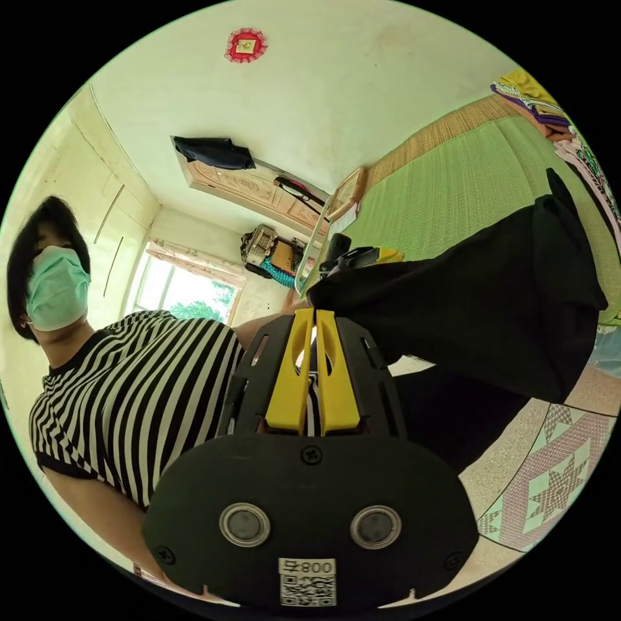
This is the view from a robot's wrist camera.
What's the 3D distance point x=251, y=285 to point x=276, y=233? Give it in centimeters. 137cm
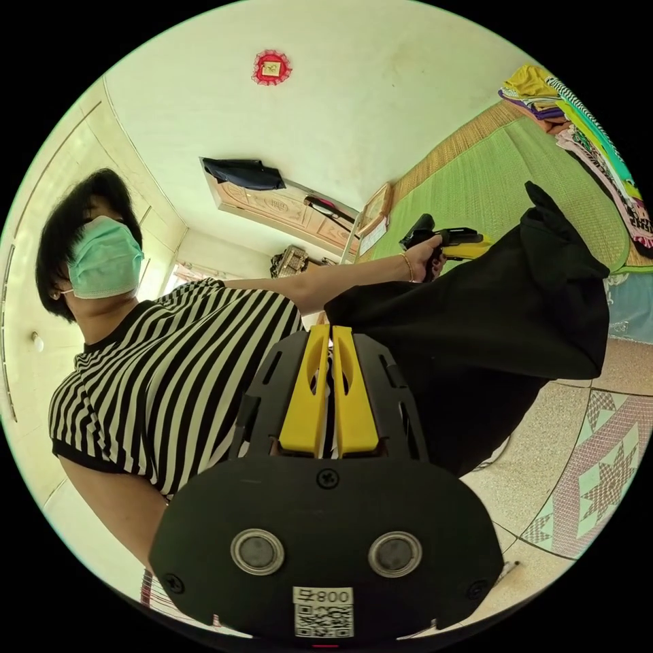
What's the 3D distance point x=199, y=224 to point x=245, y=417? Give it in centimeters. 439cm
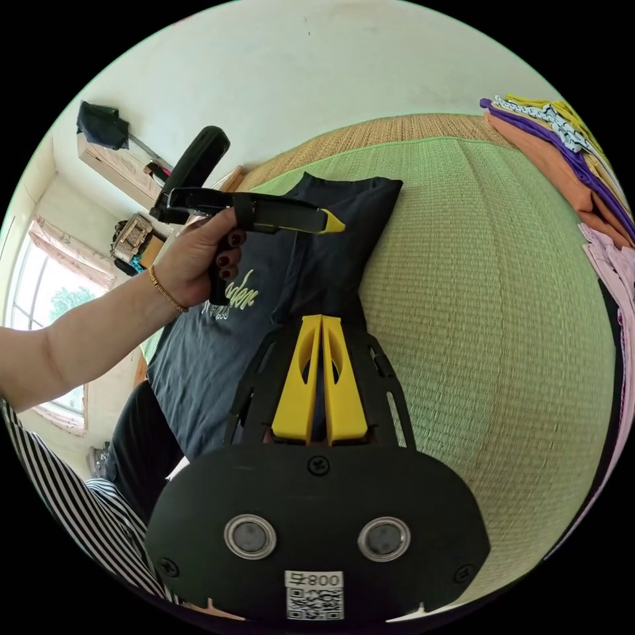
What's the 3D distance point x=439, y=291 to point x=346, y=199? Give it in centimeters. 25cm
